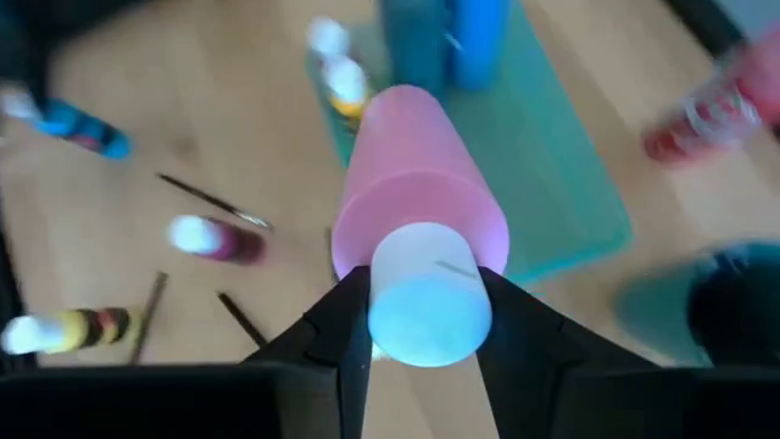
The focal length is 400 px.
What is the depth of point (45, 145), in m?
0.44
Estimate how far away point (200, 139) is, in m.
0.42
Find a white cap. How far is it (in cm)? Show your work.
Location: (429, 309)
Opposite edges: (430, 223), (430, 366)
Size in the image = 366 - 223 = 143 px
Physical size ≈ 3.3 cm
Distance = focal length × physical size / size in the image = 400 × 3.3 / 143 = 9.2 cm
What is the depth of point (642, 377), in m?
0.04
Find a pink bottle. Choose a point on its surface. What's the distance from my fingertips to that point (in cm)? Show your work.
Where the fingertips would meet: at (426, 284), depth ≈ 10.9 cm
Pink bottle: at (416, 182), depth ≈ 10.6 cm
Forward = object depth - fingertip depth = 10.6 - 10.9 = -0.3 cm
Right of the fingertips ≈ -0.3 cm
Down from the fingertips ≈ -2.8 cm
Straight-line distance = √(forward² + right² + down²) = √((-0.3)² + (-0.3)² + (-2.8)²) = 2.8 cm
